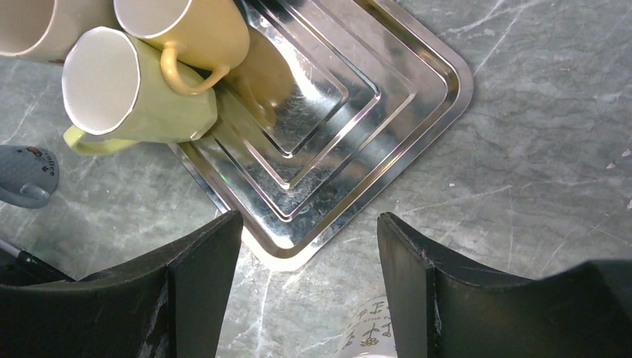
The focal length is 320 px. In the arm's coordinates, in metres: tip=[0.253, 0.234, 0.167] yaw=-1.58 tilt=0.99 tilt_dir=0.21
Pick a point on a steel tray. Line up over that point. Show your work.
Steel tray: at (347, 89)
Spot straight below the gripper: (368, 211)
Error right in the image ≈ -0.017 m
Error up in the image ≈ 0.116 m
Image right, in the arm's axes = (cos(yaw), sin(yaw)) = (cos(-1.58), sin(-1.58)) = (-0.009, -1.000)
Image up, in the arm's axes = (-sin(yaw), cos(yaw)) = (1.000, -0.009)
Move = error right * image right + error up * image up = -0.017 * (-0.009, -1.000) + 0.116 * (1.000, -0.009) = (0.116, 0.016) m
Target = tip + move = (0.253, 0.234) + (0.116, 0.016) = (0.369, 0.250) m
Length of the move = sqrt(0.116^2 + 0.016^2) = 0.117 m
Lined up already (within 0.02 m)? 0.117 >= 0.02, so no
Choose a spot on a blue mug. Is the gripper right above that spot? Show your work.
Blue mug: at (29, 167)
Spot straight below the gripper: (368, 211)
Error right in the image ≈ -0.395 m
Error up in the image ≈ 0.048 m
Image right, in the arm's axes = (cos(yaw), sin(yaw)) = (cos(-1.58), sin(-1.58)) = (-0.009, -1.000)
Image up, in the arm's axes = (-sin(yaw), cos(yaw)) = (1.000, -0.009)
Move = error right * image right + error up * image up = -0.395 * (-0.009, -1.000) + 0.048 * (1.000, -0.009) = (0.052, 0.395) m
Target = tip + move = (0.253, 0.234) + (0.052, 0.395) = (0.305, 0.629) m
Length of the move = sqrt(0.052^2 + 0.395^2) = 0.398 m
Lined up (within 0.02 m)? 0.398 >= 0.02, so no
